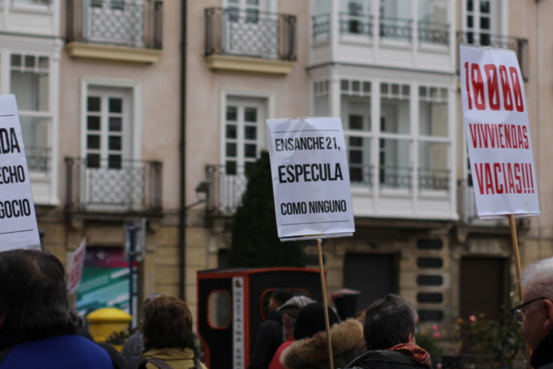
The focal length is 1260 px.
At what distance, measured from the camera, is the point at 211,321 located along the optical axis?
14.8 meters

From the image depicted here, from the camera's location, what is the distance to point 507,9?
30088 millimetres

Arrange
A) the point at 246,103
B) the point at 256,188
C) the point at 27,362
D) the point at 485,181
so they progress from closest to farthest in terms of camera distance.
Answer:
the point at 27,362
the point at 485,181
the point at 256,188
the point at 246,103

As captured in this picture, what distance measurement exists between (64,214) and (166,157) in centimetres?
260

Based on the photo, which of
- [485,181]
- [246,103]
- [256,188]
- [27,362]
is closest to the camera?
[27,362]

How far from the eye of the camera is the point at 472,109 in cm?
831

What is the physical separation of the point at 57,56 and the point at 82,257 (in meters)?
8.61

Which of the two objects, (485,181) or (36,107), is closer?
(485,181)

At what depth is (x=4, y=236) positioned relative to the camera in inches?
315

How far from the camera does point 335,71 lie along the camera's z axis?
89.4 feet

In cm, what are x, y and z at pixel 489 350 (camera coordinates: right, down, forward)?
(325, 253, 1917)

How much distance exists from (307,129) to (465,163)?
20675mm

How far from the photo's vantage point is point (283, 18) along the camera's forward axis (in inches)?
1085

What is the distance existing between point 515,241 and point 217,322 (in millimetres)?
7663

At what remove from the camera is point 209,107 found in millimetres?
26902

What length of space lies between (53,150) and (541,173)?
12.0 meters

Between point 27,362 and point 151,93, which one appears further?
point 151,93

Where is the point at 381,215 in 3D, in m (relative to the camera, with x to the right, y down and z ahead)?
(2.27, 0.68, 27.31)

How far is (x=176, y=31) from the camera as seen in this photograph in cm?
2667

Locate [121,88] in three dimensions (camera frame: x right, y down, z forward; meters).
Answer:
(-3.22, -2.01, 26.29)

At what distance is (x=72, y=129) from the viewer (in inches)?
1007

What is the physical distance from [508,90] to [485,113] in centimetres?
31

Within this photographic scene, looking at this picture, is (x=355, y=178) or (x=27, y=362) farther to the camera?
(x=355, y=178)
